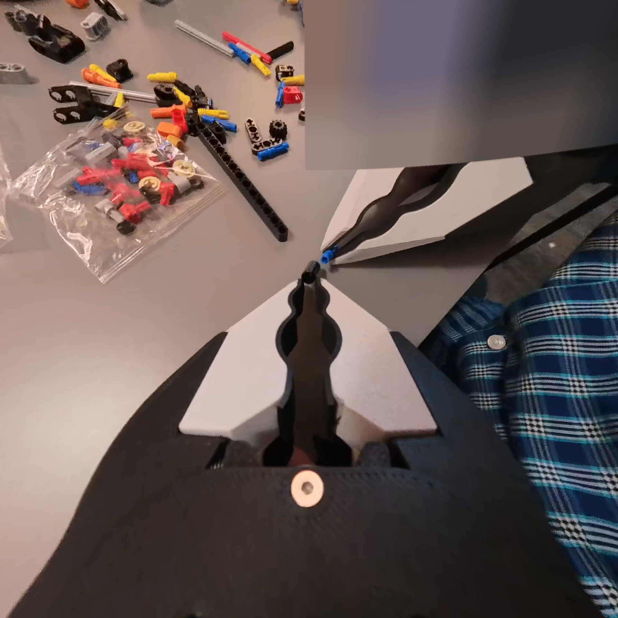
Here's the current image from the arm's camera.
Estimate the camera's range to the blue pin at (327, 255). Answer in cm. Reply in plain English. The camera is separated from the blue pin at (327, 255) by 15.1 cm.
Looking at this photo, is the grey table at (134, 334) or the long black beam at (244, 183) farther from where the picture was taken? Reply in plain English. Of the grey table at (134, 334) and the long black beam at (244, 183), the one farther from the camera is the long black beam.
hey which is further back, the plaid shirt at (551, 384) or the spot at (460, 355)
Reply in plain English. Of the plaid shirt at (551, 384) and the spot at (460, 355), the more distant from the viewpoint is the spot at (460, 355).
If you measured straight from the plaid shirt at (551, 384) to the blue pin at (327, 255) with a ruler, what would you get? Answer in cm. Reply in plain English. In the real scene, the plaid shirt at (551, 384) and the blue pin at (327, 255) are separated by 13.2 cm, point to point.
Now find how far the grey table at (134, 334) is from the long black beam at (244, 183). Answer in cm. Reply in plain English. The real-world distance between the long black beam at (244, 183) and the grey table at (134, 334) is approximately 11.2 cm.
Is the spot at (31, 447) located more distant from the camera compared to the spot at (452, 238)? Yes or no? no
please estimate depth for the spot at (408, 293)
Answer in cm. Reply in plain English. The distance from the camera to the spot at (408, 293) is 16.6 cm.
what depth is the spot at (528, 476) at
Answer in cm. Reply in plain English. The distance from the camera to the spot at (528, 476) is 12.1 cm.
